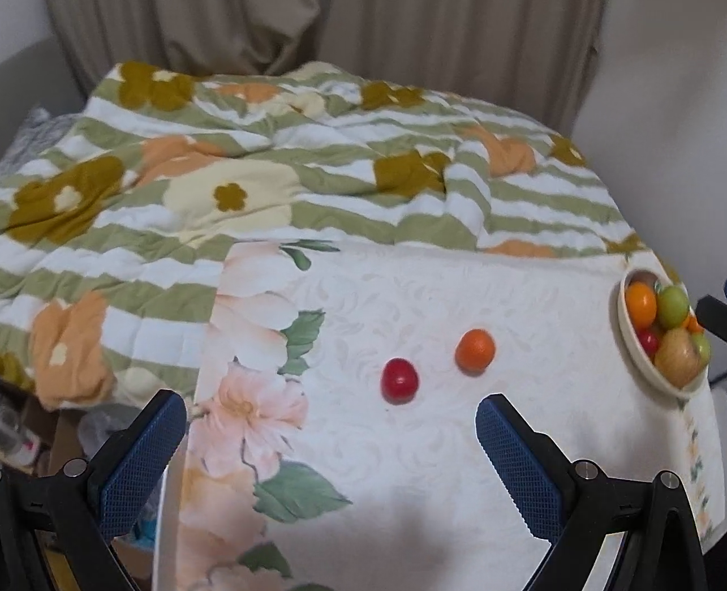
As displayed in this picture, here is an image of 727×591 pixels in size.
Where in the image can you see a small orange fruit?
(475, 351)

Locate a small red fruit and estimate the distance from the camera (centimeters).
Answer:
(399,380), 26.4 centimeters

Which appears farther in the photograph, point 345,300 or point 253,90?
point 253,90

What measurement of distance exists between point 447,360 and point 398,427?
77 millimetres

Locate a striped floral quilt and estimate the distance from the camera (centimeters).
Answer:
(250,175), 64.6 centimeters

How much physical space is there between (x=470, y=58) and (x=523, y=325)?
1.254 metres

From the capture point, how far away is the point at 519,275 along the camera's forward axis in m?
0.374

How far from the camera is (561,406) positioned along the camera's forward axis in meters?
0.286

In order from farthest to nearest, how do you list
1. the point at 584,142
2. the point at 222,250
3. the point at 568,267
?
the point at 584,142 > the point at 222,250 > the point at 568,267

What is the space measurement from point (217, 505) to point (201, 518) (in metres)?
0.018

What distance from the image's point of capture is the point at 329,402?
0.269m

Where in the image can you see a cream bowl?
(638, 356)

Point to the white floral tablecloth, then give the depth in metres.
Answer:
(392, 487), 0.235 metres

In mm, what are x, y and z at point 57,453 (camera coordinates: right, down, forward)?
(-673, 361, 490)

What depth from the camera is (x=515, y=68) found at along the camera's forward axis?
3.685ft

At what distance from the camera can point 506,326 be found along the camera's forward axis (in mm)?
332

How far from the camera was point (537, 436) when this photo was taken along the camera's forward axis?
0.083 meters

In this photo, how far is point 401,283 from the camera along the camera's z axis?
34.7cm

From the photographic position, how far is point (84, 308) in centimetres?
47.1

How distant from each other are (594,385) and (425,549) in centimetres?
23.7

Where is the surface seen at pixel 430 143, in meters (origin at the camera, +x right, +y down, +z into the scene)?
(0.178, -0.391, 0.834)

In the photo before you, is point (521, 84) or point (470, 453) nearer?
point (470, 453)
